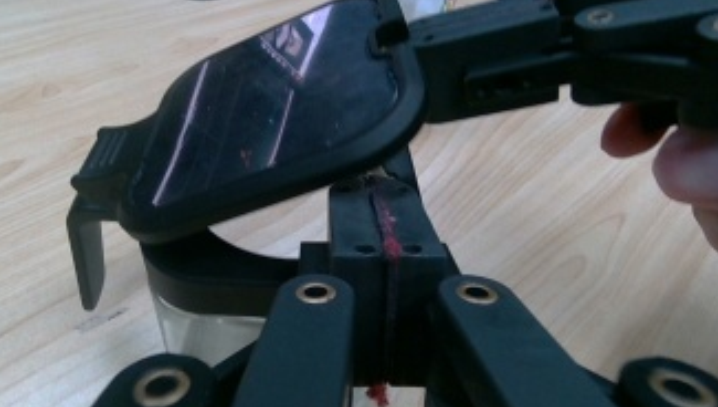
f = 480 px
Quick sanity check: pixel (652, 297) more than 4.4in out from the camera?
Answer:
yes
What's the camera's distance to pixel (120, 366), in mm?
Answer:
168mm
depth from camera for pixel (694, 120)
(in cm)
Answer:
10.1cm
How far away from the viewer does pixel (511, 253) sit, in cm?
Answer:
24.2cm
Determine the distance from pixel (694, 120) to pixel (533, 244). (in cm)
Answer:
15.4cm
